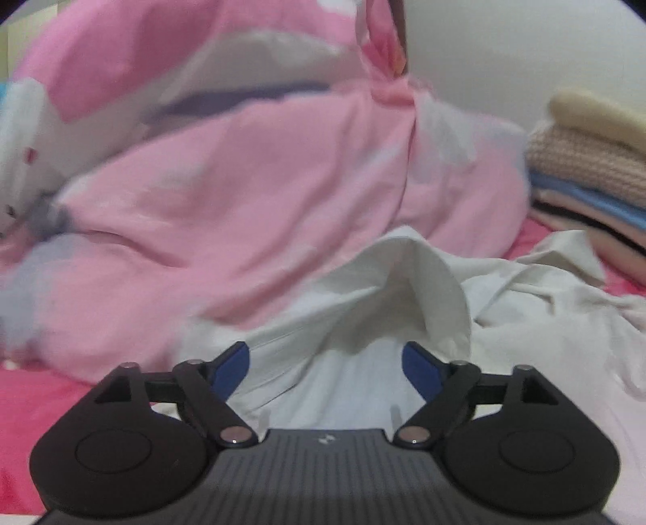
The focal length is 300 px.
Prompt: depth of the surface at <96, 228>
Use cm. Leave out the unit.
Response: 27.6

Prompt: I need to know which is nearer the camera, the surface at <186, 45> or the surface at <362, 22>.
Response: surface at <186, 45>

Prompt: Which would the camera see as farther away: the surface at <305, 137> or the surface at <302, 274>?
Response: surface at <305, 137>

